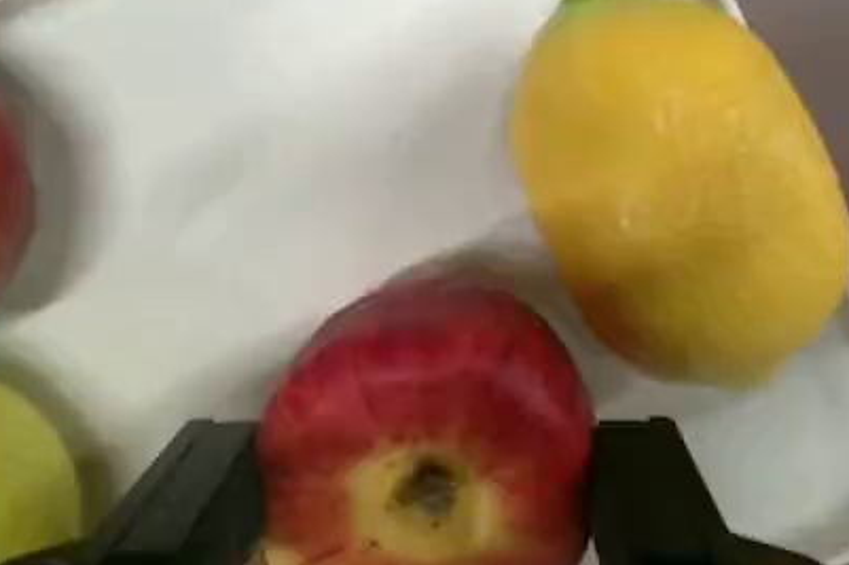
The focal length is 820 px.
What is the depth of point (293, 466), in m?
0.132
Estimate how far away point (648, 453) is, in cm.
12.9
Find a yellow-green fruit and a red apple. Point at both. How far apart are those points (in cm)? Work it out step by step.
Yellow-green fruit: pixel (672, 155), depth ≈ 14.3 cm
Red apple: pixel (426, 436), depth ≈ 12.8 cm
Gap in the image plane ≈ 6.1 cm
Depth gap = 14.3 - 12.8 = 1.5 cm
Straight-line distance = √(gap in the image plane² + depth gap²) = √(6.1² + 1.5²) = 6.3 cm
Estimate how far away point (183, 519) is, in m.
0.108
